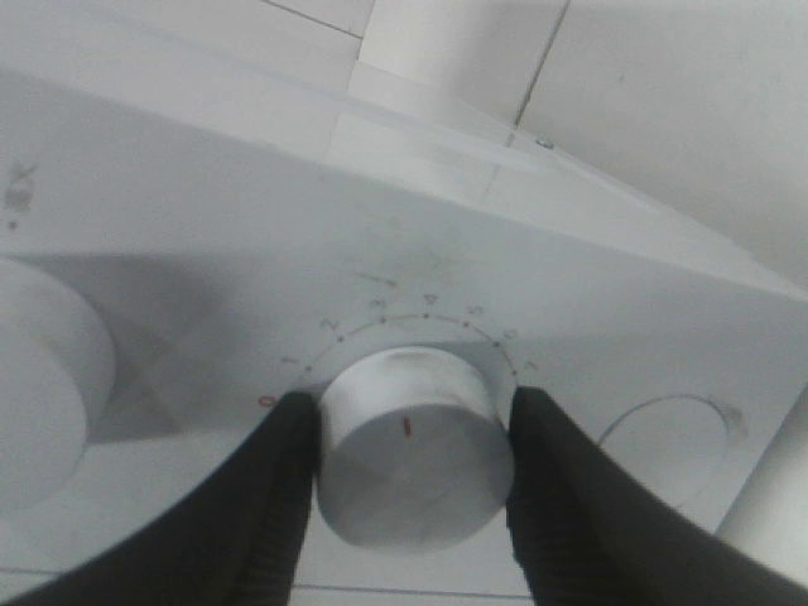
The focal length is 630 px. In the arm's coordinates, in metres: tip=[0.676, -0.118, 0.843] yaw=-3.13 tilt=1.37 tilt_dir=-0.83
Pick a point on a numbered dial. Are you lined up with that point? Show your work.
Numbered dial: at (410, 458)
Spot straight below the gripper: (665, 460)
Error right in the picture ≈ 0.018 m (measured in the arm's xy plane; from this camera angle, the point appears left of the landing spot)
Error up in the picture ≈ -0.006 m
Picture right, in the arm's axes = (cos(yaw), sin(yaw)) = (cos(-3.13), sin(-3.13)) = (-1.000, -0.012)
Picture up, in the arm's axes = (-sin(yaw), cos(yaw)) = (0.012, -1.000)
Move = error right × picture right + error up × picture up = 0.018 × (-1.000, -0.012) + (-0.006) × (0.012, -1.000) = (-0.018, 0.006) m
Target = tip + move = (0.676, -0.118) + (-0.018, 0.006) = (0.658, -0.112) m
Length of the move = √((-0.018)² + 0.006²) = 0.019 m
Lined up (within 0.02 m)? 0.019 < 0.02, so yes
